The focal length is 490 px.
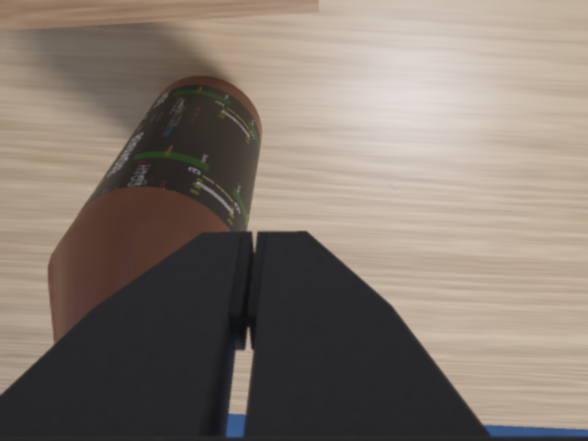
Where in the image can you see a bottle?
[159,194]

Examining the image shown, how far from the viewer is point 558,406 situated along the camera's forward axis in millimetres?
433

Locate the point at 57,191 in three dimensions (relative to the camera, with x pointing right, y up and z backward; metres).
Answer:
(-0.152, 0.019, -0.316)

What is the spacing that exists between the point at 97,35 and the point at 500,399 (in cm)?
41.5

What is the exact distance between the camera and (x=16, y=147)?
0.299 metres

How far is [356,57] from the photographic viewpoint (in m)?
0.265

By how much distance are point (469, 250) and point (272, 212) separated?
13.7 centimetres

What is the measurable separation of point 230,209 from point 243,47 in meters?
0.114

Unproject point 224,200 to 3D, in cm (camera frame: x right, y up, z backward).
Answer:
(-2.7, 0.8, -19.0)

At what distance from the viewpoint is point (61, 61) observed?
0.882ft

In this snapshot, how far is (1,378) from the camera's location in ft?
1.389

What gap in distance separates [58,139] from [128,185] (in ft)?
0.496

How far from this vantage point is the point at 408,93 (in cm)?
27.6

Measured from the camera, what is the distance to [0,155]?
0.992 ft

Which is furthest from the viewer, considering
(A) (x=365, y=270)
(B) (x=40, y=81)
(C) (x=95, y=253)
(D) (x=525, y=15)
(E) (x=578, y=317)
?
(E) (x=578, y=317)

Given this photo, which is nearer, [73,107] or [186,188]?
[186,188]

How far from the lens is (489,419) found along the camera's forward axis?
0.445 m

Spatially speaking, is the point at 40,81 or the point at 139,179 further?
the point at 40,81
